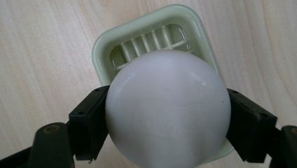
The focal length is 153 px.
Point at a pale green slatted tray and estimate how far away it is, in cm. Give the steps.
Position in the image: (106, 52)
Endpoints: (93, 49), (207, 39)
Size in pixels = √((207 − 93)² + (49 − 39)²) = 114 px
Real size ≈ 8.1 cm
Depth = focal length × real size / size in pixels = 153 × 8.1 / 114 = 10.9 cm
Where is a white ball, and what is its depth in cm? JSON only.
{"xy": [167, 109], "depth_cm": 6.8}
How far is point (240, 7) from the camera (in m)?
0.135
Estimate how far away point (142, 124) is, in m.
0.070
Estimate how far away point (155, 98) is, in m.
0.068
